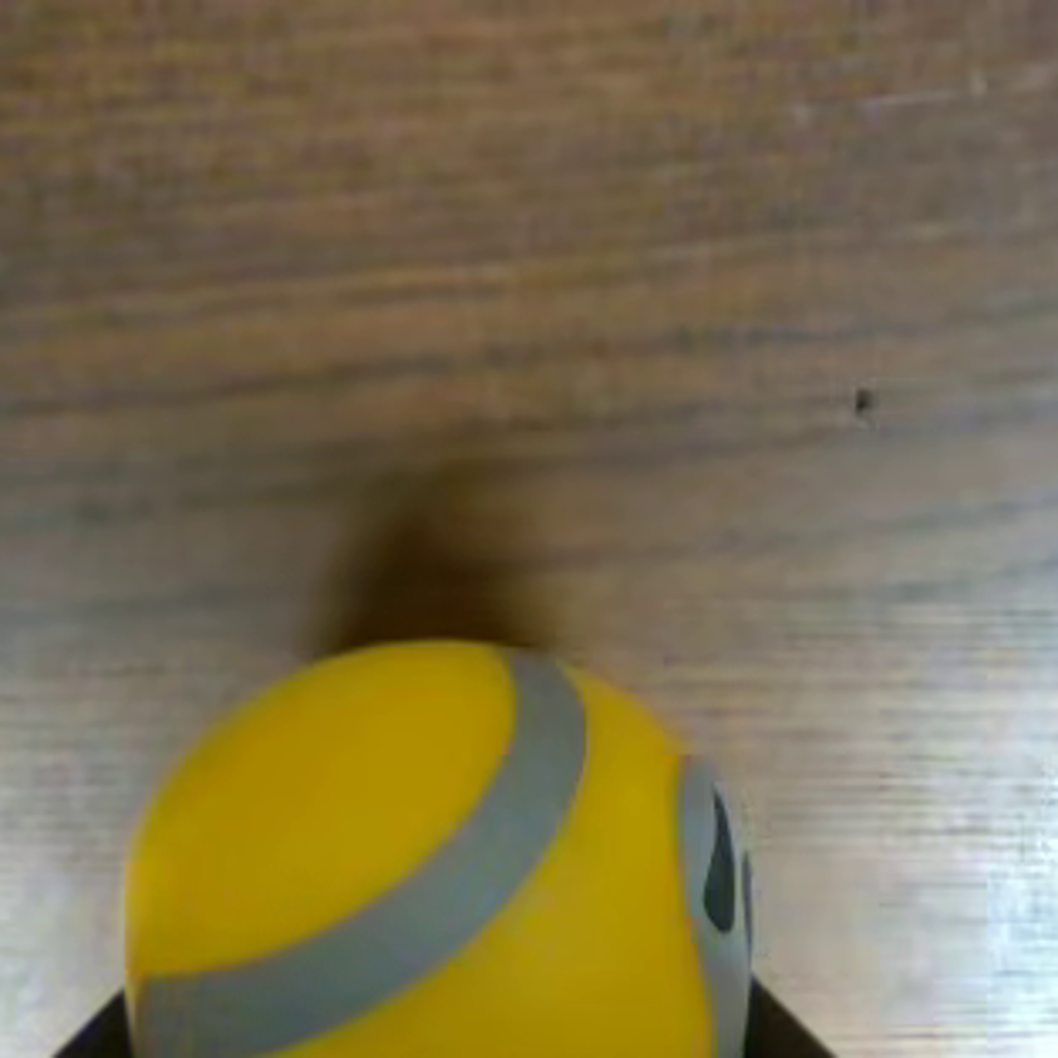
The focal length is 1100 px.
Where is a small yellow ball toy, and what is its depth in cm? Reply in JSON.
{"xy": [436, 877], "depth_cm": 7.4}
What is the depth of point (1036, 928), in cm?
12.3
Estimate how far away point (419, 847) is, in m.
0.07
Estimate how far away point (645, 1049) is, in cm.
7.1
